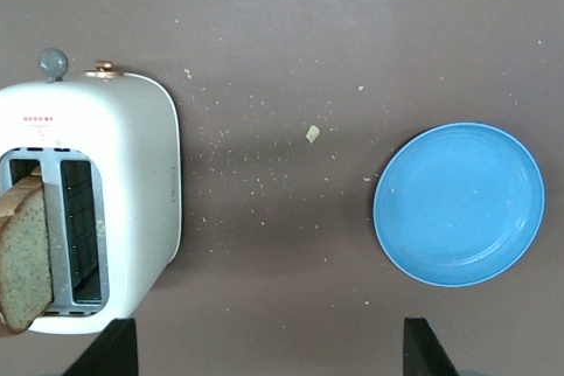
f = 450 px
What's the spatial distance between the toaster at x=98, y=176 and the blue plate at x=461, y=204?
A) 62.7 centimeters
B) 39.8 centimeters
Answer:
B) 39.8 centimeters
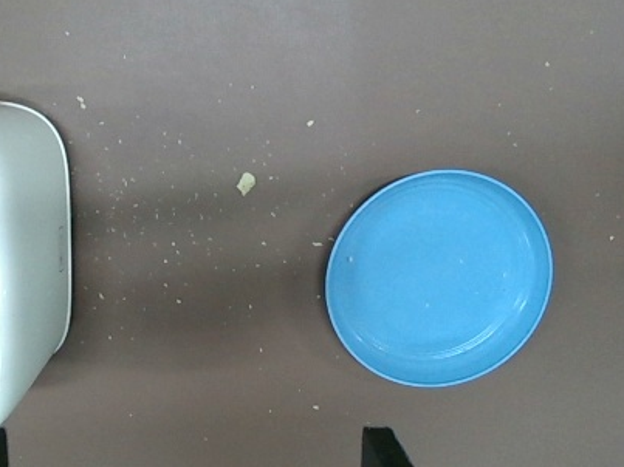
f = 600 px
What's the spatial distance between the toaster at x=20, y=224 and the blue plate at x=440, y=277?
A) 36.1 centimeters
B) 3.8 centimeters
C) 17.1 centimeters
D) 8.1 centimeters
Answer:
A) 36.1 centimeters
